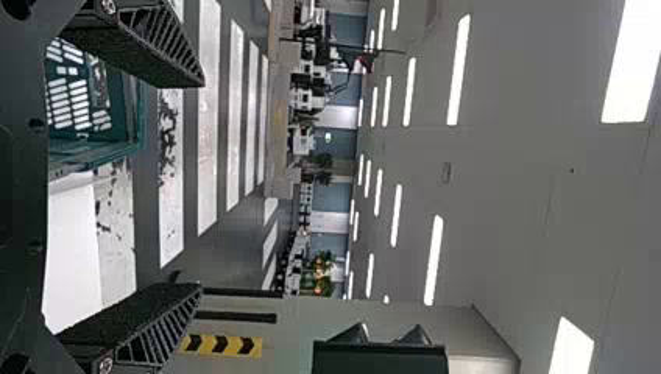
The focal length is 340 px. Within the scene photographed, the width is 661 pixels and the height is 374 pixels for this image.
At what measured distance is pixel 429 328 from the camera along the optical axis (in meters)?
2.806

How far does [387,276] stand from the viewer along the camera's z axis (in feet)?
23.196

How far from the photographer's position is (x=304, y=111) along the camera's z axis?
998.6cm

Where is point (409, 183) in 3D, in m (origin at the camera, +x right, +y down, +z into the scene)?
(1.396, -0.040, 6.024)

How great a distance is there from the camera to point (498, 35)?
317.1 cm

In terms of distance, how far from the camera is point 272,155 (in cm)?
686.7

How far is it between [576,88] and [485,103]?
47.94 inches

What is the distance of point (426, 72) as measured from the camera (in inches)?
214.69

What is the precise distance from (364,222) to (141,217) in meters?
9.057

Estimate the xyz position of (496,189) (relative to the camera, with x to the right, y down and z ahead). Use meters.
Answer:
(1.468, 0.035, 2.984)

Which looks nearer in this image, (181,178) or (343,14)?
(181,178)

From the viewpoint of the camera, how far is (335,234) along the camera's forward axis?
562.17 inches

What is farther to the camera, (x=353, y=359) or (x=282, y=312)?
(x=282, y=312)

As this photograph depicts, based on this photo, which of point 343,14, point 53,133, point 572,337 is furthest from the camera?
point 343,14

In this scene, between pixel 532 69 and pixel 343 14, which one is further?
pixel 343 14

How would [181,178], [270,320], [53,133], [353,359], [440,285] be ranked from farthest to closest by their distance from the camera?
[440,285] > [181,178] > [270,320] > [353,359] > [53,133]

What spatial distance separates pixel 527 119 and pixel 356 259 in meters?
9.398

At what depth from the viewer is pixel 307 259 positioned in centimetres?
1314.0

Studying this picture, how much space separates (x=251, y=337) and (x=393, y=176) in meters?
5.363

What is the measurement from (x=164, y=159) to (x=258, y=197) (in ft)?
11.787

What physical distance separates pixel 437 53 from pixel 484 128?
2121mm

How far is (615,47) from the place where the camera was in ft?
6.057

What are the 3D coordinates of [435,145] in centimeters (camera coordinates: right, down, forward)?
(146.8, -55.6, 472.8)
